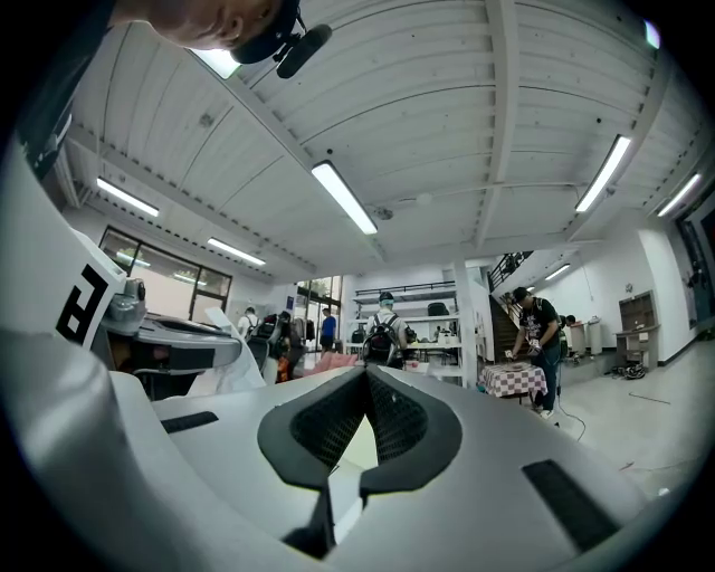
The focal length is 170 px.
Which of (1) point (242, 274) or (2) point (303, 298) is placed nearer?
(1) point (242, 274)

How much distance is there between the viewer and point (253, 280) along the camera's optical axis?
14.999 ft

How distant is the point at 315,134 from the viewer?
4.075ft

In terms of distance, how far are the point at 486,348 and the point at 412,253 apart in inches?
136.04

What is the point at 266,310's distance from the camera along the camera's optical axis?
4.83 metres

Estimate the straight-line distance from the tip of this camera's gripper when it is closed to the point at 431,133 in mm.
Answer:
1934

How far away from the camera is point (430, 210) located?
2266mm

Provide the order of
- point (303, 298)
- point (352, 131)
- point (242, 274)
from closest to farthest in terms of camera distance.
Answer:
1. point (352, 131)
2. point (242, 274)
3. point (303, 298)

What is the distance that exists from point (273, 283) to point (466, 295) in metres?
5.32

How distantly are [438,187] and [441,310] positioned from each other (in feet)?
5.82

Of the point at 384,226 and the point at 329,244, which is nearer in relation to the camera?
the point at 384,226

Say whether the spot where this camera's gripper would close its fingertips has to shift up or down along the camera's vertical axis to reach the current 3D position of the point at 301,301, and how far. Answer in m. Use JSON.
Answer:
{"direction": "down", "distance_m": 0.560}

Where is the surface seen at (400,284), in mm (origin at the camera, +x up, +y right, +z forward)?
(47, 1466, 7043)

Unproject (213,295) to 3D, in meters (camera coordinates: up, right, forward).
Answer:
(-0.277, -4.182, 3.711)

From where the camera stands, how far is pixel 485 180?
1594 millimetres

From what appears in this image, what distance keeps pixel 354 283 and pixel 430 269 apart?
3.34 meters

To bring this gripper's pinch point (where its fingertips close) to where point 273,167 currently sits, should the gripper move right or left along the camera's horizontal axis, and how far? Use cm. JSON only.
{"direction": "left", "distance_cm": 104.6}

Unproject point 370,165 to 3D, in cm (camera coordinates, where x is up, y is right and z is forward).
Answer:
(130.6, 4.8, 161.3)

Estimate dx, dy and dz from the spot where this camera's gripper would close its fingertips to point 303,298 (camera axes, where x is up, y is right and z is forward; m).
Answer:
(-0.481, -2.476, 6.326)

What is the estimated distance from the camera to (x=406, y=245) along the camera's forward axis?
3.26 meters

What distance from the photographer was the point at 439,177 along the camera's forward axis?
5.513 ft

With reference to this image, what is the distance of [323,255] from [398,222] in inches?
73.92

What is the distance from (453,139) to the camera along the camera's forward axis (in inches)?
47.58

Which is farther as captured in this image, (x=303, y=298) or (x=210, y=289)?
(x=303, y=298)

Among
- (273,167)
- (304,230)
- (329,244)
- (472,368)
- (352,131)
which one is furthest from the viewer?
(329,244)

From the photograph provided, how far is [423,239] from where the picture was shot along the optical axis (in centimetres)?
301.3

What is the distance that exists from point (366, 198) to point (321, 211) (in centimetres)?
71.9
